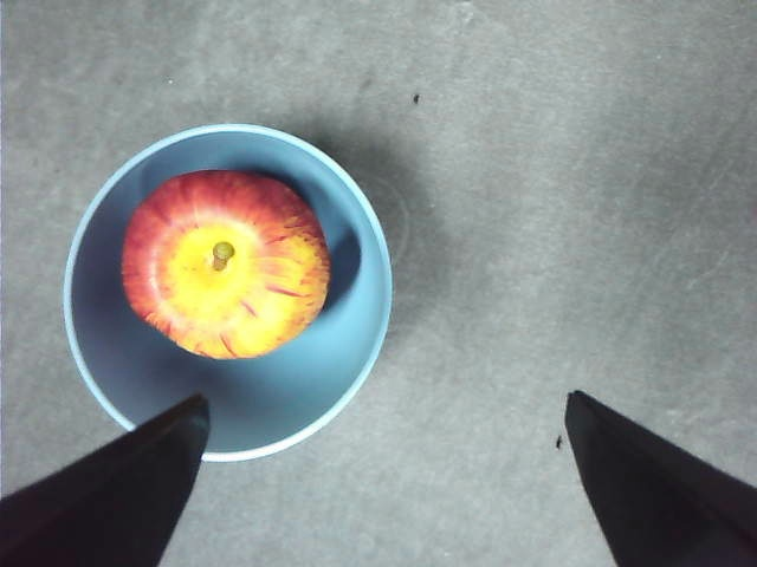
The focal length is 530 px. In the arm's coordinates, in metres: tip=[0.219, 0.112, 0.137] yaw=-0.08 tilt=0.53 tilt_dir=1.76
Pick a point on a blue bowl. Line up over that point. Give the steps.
Blue bowl: at (297, 408)
Where the gripper would land: (428, 385)
Error right in the picture ≈ -0.047 m
Error up in the picture ≈ -0.008 m
Picture right, in the arm's axes = (cos(yaw), sin(yaw)) = (cos(-0.08), sin(-0.08)) = (0.997, -0.080)
Picture up, in the arm's axes = (-sin(yaw), cos(yaw)) = (0.080, 0.997)
Move = error right × picture right + error up × picture up = -0.047 × (0.997, -0.080) + (-0.008) × (0.080, 0.997) = (-0.047, -0.004) m
Target = tip + move = (0.219, 0.112) + (-0.047, -0.004) = (0.172, 0.108) m
Length of the move = √((-0.047)² + (-0.004)²) = 0.047 m
Lined up already (within 0.02 m)? 0.047 ≥ 0.02, so no
